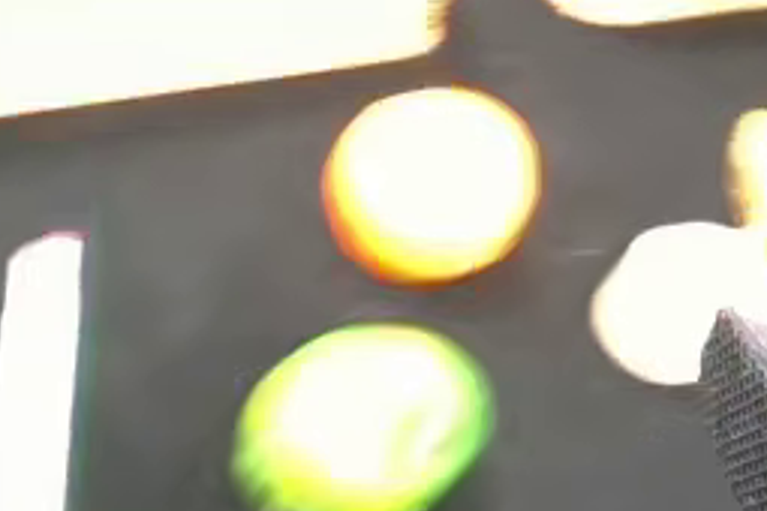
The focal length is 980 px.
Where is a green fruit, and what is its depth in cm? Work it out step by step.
Location: (362, 434)
Edge pixels: (285, 359), (434, 507)
Size in the image = sqrt((434 - 285)^2 + (507 - 359)^2) = 210 px
Actual size: about 6.5 cm
Depth = focal length * actual size / size in the image = 980 * 6.5 / 210 = 30.3 cm
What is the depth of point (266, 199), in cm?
39.8
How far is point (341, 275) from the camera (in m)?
0.385
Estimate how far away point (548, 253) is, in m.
0.412
